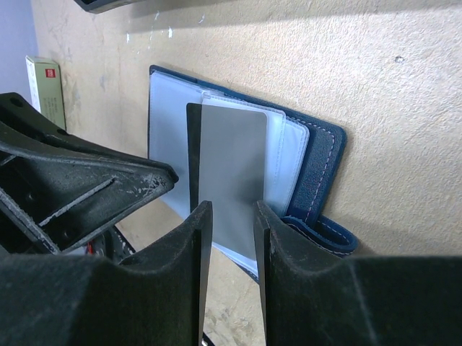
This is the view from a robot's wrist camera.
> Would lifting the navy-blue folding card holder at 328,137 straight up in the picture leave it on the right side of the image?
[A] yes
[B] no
[A] yes
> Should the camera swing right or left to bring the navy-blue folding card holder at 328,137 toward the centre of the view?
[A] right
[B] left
[A] right
